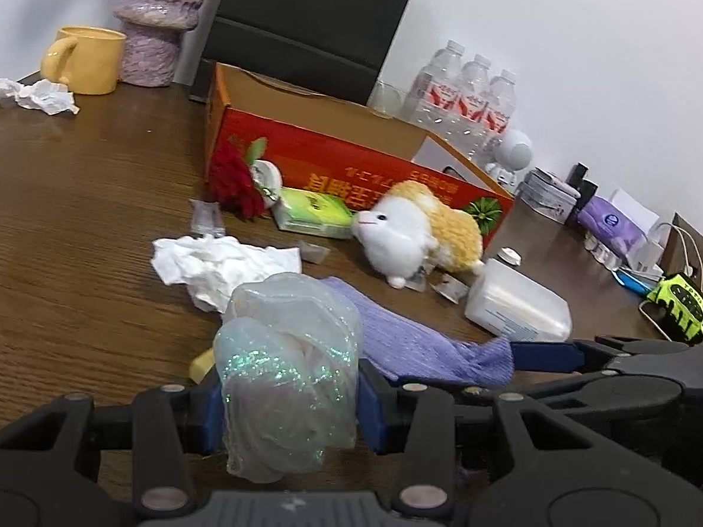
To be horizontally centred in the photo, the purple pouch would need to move left.
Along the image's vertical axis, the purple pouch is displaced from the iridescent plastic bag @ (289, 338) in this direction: up.
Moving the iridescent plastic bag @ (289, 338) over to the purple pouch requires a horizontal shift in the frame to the right.
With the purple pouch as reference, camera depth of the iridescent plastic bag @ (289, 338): closer.
